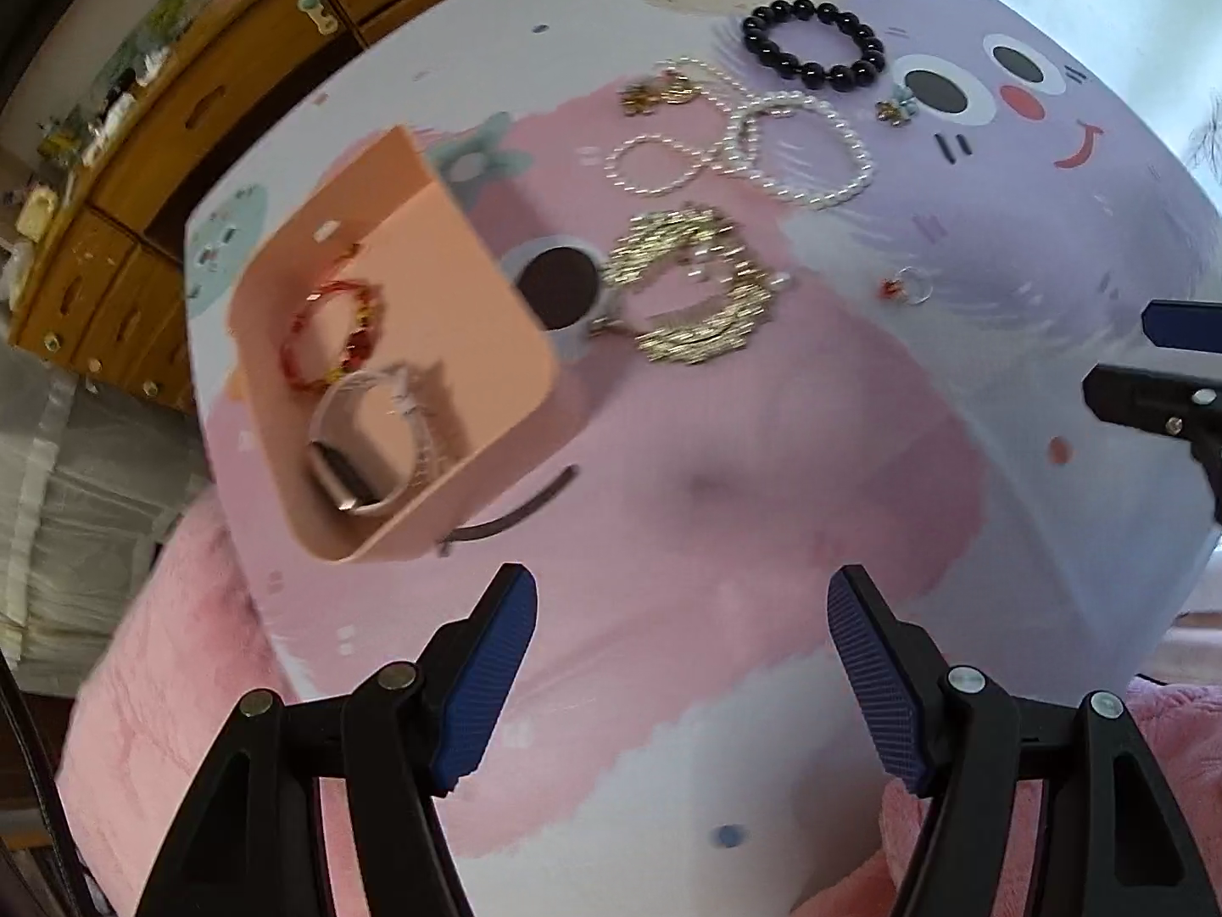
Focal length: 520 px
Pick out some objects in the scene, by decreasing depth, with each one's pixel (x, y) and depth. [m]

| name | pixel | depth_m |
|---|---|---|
| gold earring | [643, 96] | 0.235 |
| gold earring | [901, 108] | 0.222 |
| pearl necklace | [735, 153] | 0.215 |
| red bead bracelet | [359, 346] | 0.213 |
| orange plastic box | [494, 395] | 0.209 |
| silver ring | [917, 287] | 0.202 |

